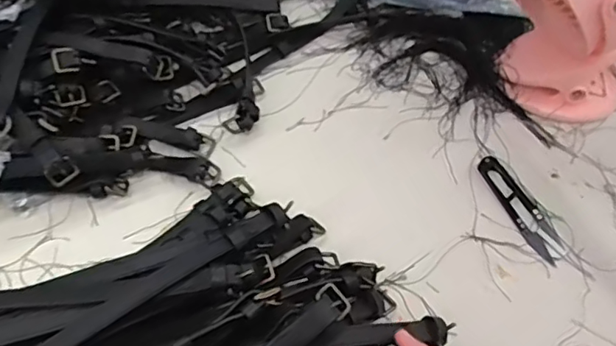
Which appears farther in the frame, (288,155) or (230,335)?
(288,155)

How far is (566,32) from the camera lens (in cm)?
42.6

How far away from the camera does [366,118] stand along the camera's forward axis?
1.664ft

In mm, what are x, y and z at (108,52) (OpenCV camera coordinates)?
(-169, -102, 476)

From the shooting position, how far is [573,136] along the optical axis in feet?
1.597

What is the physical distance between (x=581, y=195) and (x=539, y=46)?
0.134 m

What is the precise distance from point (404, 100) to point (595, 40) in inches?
6.49

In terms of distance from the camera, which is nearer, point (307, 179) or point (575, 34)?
point (575, 34)

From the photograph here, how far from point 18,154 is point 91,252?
0.092m

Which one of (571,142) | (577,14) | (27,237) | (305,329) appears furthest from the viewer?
(571,142)

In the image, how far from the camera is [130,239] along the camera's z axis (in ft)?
1.451

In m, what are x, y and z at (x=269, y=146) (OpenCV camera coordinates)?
(-0.034, -0.024, 0.495)

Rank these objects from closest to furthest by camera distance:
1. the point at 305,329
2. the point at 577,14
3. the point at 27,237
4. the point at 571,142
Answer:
the point at 305,329
the point at 577,14
the point at 27,237
the point at 571,142

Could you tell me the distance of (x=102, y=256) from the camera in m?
0.437

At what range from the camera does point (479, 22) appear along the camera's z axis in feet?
1.748

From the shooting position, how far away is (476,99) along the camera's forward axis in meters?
0.499

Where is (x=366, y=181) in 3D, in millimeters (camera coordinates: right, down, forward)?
(50, 7, 481)

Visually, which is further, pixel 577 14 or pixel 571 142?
pixel 571 142

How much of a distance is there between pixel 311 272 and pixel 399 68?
0.234 meters

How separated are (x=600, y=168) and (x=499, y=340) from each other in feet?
0.587

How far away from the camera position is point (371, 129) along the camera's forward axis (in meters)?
0.502

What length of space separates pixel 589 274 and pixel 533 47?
202 mm

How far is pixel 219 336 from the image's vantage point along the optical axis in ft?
1.163
